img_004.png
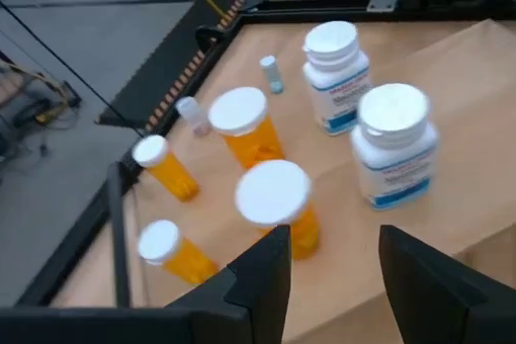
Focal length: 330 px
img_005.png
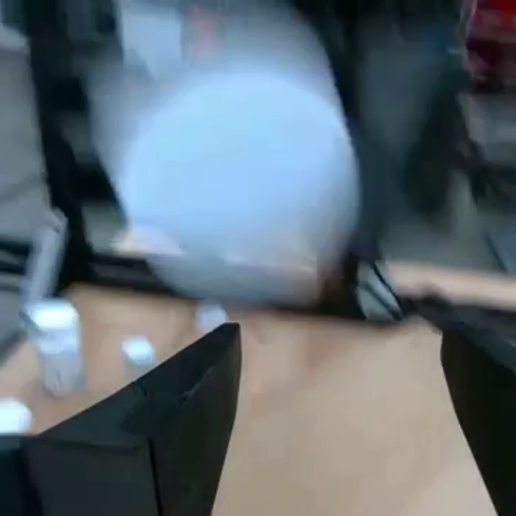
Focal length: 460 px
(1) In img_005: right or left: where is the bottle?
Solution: left
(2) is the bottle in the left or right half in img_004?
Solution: right
